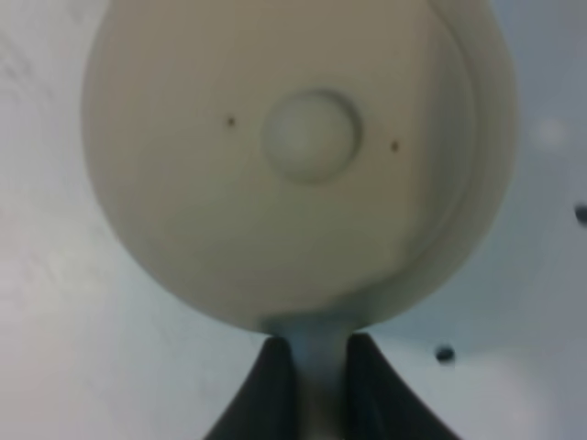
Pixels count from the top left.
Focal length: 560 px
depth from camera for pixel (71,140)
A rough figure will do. 193 mm
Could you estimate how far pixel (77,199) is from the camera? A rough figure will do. 196 mm
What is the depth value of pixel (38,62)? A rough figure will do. 187 mm
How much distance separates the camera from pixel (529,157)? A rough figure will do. 211 mm
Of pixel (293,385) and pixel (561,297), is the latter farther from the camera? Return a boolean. True
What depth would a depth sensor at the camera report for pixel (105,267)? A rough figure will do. 201 mm
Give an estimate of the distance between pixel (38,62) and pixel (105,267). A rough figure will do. 73 mm
